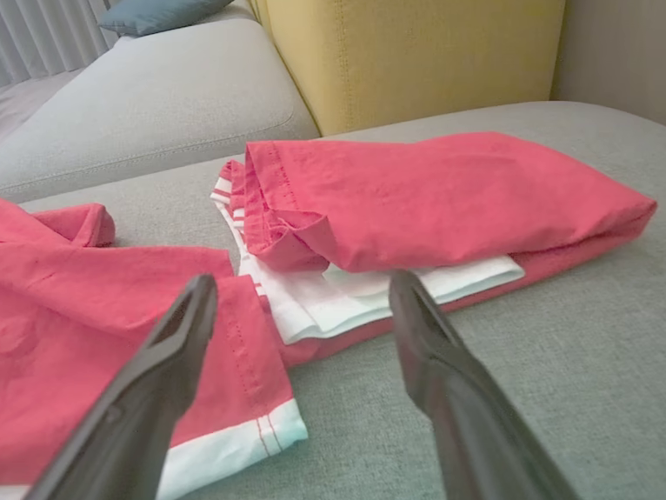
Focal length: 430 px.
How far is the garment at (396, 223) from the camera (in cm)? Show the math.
Real size ≈ 22.3 cm
Opposite edges: (241, 230), (653, 213)
Size in pixels = √((653 - 241)² + (230 - 213)²) = 412 px
Depth = focal length · real size / size in pixels = 430 · 22.3 / 412 = 23.3 cm
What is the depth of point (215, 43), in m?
1.08
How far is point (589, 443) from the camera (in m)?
0.16
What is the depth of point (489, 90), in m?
0.56
